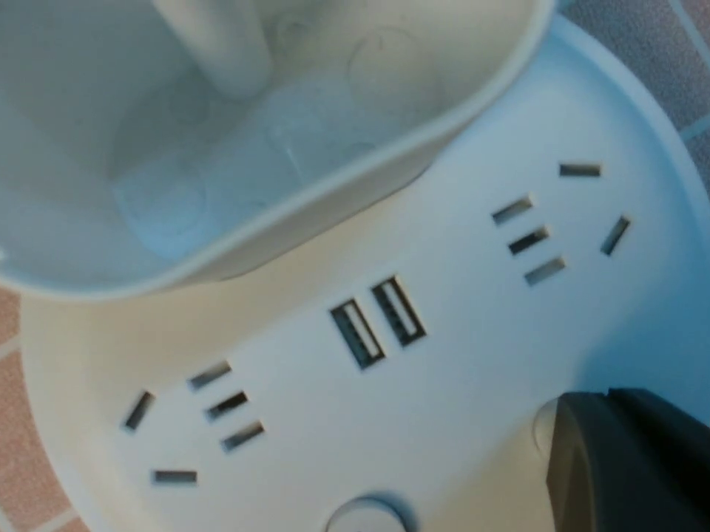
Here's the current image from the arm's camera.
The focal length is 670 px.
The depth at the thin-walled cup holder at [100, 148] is 11.1cm.
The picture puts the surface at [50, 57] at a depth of 8.9cm.
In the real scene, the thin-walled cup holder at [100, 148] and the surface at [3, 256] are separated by 4.9cm, point to point.
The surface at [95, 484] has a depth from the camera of 11.7cm.
